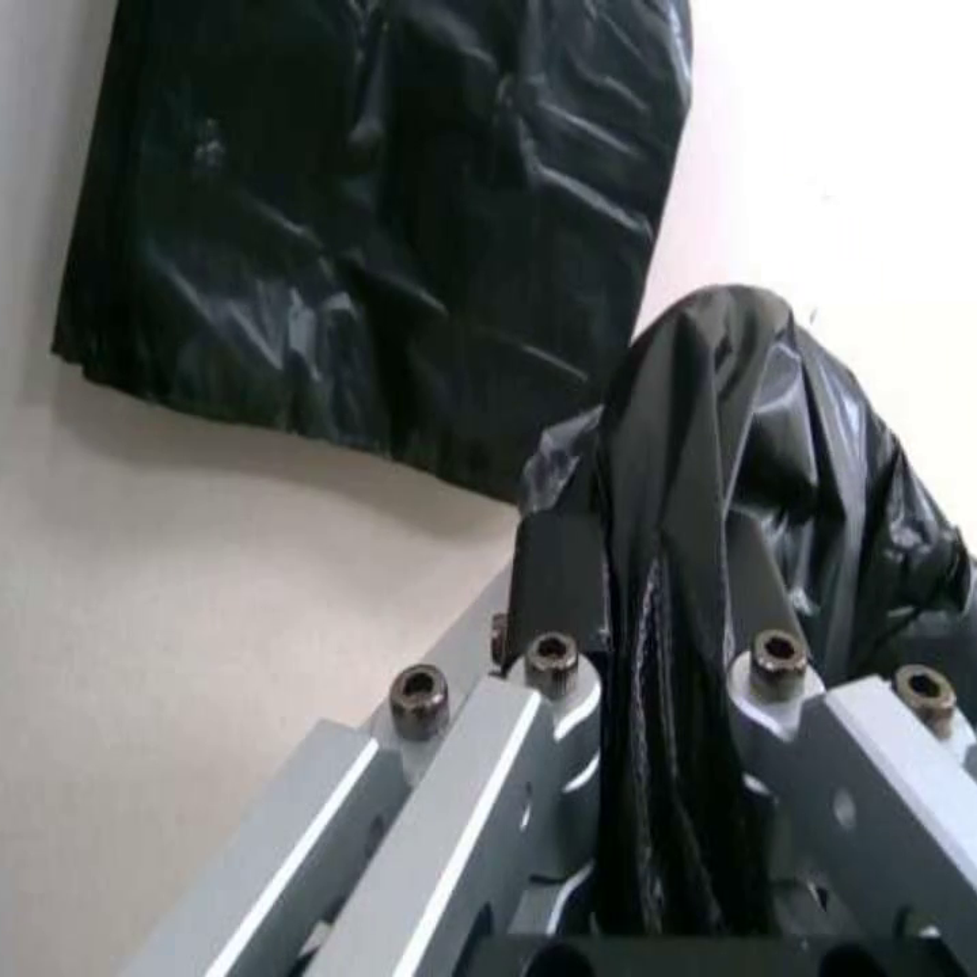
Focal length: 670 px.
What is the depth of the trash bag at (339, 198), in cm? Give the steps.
Real size ≈ 31.1 cm
Opposite edges: (90, 149), (649, 259)
Size in pixels = sqrt((649 - 90)^2 + (259 - 149)^2) = 570 px
Depth = focal length * real size / size in pixels = 670 * 31.1 / 570 = 36.6 cm
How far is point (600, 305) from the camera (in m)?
0.44
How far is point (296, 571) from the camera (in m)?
0.42
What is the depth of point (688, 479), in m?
0.12
